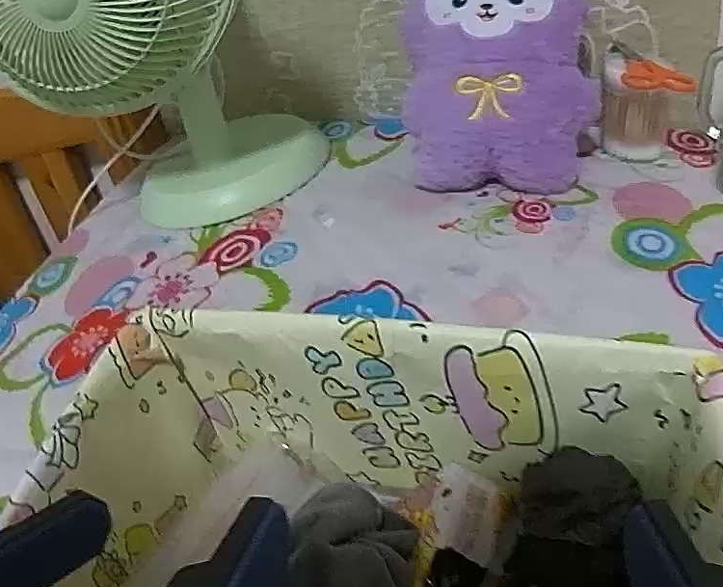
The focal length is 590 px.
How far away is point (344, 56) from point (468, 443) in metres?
0.442

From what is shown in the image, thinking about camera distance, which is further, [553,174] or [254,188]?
[254,188]

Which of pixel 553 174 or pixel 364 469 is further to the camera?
pixel 553 174

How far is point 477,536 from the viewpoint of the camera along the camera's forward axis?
0.537 ft

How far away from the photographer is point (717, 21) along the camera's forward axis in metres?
0.394

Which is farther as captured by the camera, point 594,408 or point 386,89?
point 386,89

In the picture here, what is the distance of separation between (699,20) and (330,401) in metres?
0.442

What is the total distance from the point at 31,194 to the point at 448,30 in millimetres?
661

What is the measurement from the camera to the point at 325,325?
18.1 centimetres

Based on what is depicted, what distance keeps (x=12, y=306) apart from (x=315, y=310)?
10.99 inches

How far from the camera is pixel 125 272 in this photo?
1.399ft

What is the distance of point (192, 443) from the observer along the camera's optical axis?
22.1 cm

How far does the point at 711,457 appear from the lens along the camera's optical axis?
0.122m

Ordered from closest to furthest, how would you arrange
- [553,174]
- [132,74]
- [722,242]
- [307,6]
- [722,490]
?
[722,490]
[722,242]
[132,74]
[553,174]
[307,6]

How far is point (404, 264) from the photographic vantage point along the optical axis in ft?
1.199

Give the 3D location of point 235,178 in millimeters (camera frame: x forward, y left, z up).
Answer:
(460, 101, 91)

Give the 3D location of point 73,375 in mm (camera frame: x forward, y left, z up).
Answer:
(348, 187, -47)

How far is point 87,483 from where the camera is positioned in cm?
17.3

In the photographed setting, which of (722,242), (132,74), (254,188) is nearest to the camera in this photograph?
(722,242)

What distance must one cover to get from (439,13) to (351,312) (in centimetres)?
22.6

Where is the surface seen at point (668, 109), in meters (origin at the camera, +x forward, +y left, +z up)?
(0.393, -0.226, 0.146)

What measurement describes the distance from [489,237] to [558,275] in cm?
5.8

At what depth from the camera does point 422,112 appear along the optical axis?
0.404 meters
